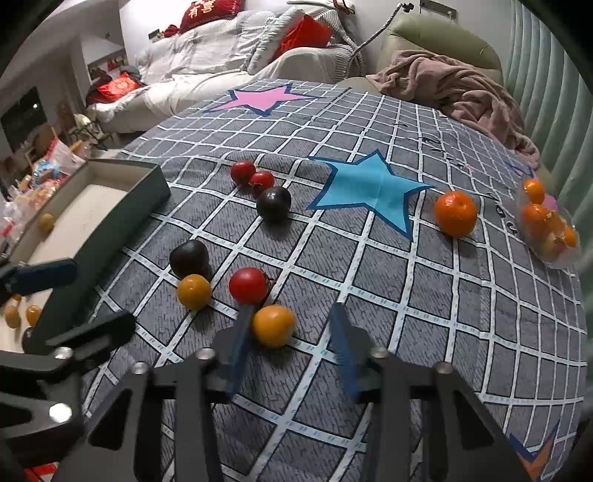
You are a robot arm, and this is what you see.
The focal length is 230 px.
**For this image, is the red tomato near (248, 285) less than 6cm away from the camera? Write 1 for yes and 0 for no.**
0

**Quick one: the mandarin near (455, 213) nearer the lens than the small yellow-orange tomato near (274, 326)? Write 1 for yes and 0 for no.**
0

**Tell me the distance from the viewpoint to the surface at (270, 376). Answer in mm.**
107

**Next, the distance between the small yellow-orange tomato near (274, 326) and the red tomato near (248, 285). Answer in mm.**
28

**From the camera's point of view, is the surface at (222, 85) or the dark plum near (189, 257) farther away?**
surface at (222, 85)

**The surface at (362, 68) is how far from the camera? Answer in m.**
0.942

